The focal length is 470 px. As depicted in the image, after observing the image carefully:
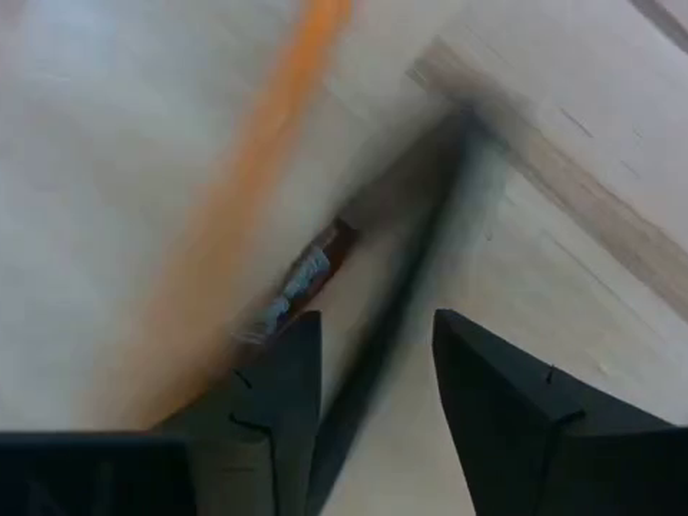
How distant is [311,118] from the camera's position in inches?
4.30

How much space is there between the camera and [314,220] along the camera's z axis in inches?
4.40

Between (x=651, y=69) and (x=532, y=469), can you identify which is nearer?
(x=532, y=469)

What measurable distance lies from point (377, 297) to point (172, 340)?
0.053m

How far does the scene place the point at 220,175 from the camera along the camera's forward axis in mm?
112

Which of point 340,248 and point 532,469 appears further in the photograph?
point 340,248

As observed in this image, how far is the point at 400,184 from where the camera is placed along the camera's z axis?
4.28 inches

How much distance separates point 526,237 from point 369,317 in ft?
0.136

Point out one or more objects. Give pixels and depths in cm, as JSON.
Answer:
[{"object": "orange pencil", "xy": [245, 187], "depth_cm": 11.2}, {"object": "dark pen", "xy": [387, 323], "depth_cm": 11.3}]

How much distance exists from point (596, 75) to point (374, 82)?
50mm

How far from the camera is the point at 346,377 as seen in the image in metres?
0.116

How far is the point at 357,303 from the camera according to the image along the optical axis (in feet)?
0.370

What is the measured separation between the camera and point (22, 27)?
0.111 m

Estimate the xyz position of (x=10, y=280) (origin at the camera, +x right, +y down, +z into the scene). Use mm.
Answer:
(-86, 6, 119)

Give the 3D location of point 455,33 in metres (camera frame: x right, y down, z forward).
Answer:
(0.025, -0.051, 0.105)

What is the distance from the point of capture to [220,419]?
0.059 metres

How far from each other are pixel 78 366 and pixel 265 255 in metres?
0.058
